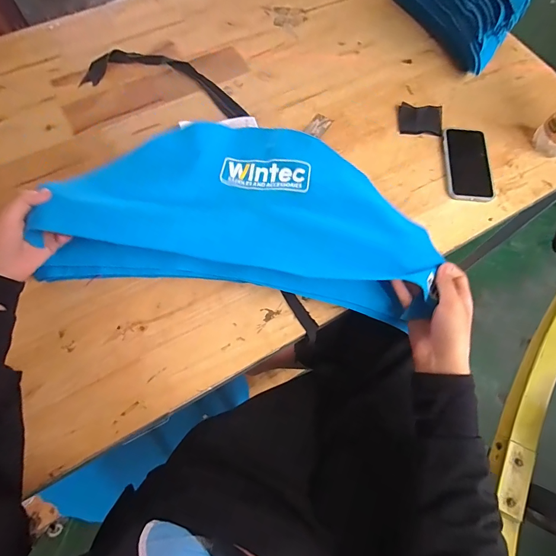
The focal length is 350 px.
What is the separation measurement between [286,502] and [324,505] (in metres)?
0.046

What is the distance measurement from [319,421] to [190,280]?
0.274m

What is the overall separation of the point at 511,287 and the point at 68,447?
1524 mm

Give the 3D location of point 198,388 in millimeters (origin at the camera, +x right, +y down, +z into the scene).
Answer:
(-103, 144, 454)

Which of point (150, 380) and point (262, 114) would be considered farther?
point (262, 114)

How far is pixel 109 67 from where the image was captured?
0.647m

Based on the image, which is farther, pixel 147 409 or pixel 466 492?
pixel 147 409

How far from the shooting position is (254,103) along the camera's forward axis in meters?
0.635

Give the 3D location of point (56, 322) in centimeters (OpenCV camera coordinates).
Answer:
(-30.1, 6.1, 47.3)

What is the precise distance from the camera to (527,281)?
1.356m

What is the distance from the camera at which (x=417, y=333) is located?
1.324 feet

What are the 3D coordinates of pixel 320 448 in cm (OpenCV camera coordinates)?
(5.7, 22.8, 46.5)

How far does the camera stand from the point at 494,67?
686mm

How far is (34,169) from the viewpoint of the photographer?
1.810 feet

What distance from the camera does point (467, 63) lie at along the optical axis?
26.27 inches

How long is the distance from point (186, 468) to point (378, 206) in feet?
1.423

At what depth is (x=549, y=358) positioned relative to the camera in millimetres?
597

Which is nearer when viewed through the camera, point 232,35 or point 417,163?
point 417,163

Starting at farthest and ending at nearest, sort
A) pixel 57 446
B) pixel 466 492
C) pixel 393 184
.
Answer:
pixel 393 184 > pixel 57 446 > pixel 466 492

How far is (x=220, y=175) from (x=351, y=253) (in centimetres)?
20.7

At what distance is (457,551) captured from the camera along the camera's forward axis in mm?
316

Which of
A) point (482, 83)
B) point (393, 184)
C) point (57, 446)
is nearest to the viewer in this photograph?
point (57, 446)

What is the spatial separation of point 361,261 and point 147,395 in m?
0.325
